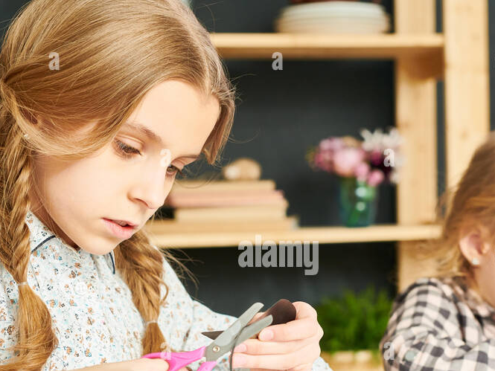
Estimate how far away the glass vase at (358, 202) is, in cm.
215.2
